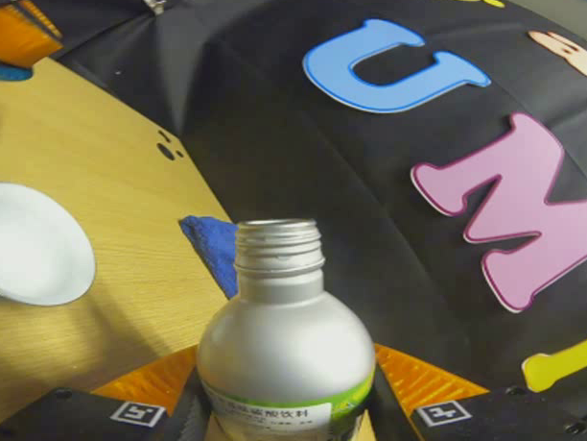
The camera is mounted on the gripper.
Looking through the camera, the spot at pixel (242, 100) is about 26.8 in away.
The difference in camera distance, the spot at pixel (273, 189) minus the spot at pixel (481, 346), is 8.0 in.
The spot at pixel (249, 273) sits 3.9 in from the camera.
The estimated depth of the spot at pixel (258, 18) from the camera is 26.3 in.
Of the spot at pixel (209, 131) and the spot at pixel (489, 110), the camera is farther from the spot at pixel (209, 131).
The distance of the spot at pixel (249, 273) from the spot at pixel (258, 18) is about 33.4 in.
